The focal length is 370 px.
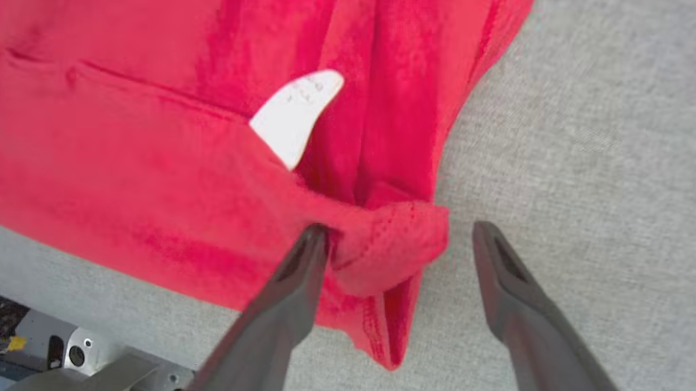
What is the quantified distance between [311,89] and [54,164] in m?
0.128

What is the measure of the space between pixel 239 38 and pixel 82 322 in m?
0.156

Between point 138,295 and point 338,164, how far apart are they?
0.117 meters

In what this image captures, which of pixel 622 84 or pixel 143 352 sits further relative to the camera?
pixel 143 352

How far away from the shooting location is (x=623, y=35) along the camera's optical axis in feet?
0.386

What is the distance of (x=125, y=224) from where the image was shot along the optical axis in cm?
16.6

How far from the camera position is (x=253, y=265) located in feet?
0.501

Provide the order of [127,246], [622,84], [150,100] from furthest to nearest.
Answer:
[127,246], [150,100], [622,84]

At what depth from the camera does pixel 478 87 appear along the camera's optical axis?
12.8 centimetres

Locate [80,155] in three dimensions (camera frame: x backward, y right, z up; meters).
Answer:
(-0.161, -0.111, 0.017)

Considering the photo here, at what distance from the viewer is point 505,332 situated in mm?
79

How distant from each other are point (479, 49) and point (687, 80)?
75 mm

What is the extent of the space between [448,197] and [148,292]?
0.140 meters

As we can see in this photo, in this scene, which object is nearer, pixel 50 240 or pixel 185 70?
pixel 185 70

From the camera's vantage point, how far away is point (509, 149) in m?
0.129

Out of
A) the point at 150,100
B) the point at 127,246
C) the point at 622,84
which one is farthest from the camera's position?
the point at 127,246

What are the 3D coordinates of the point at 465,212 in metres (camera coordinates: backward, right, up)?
(-0.135, 0.045, -0.006)

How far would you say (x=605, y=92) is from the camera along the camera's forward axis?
12.0 centimetres

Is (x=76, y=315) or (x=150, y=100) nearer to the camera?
(x=150, y=100)

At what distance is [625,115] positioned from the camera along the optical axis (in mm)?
120

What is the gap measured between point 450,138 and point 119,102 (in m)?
0.128

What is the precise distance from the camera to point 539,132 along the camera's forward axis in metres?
0.126

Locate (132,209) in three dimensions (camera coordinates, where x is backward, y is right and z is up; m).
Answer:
(-0.163, -0.091, -0.006)
